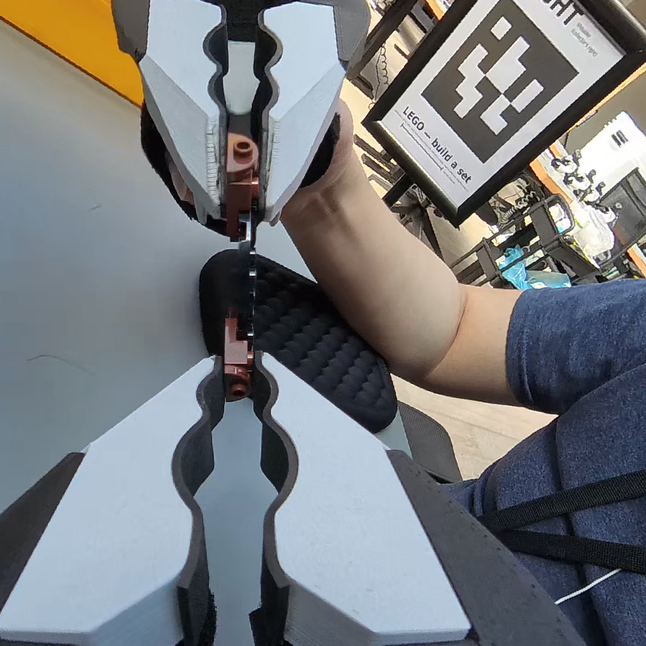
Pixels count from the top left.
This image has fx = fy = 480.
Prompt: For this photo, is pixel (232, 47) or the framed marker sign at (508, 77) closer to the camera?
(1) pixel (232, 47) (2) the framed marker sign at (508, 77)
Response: (1)

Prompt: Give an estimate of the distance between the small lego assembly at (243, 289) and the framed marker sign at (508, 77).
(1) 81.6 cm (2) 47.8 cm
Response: (1)

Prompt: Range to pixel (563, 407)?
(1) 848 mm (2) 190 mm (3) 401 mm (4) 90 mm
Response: (3)

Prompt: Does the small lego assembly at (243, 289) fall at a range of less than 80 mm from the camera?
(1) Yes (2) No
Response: (2)

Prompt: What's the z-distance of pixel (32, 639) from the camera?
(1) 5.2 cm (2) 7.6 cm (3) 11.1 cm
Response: (1)

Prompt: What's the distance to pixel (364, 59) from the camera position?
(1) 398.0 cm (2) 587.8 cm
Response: (1)

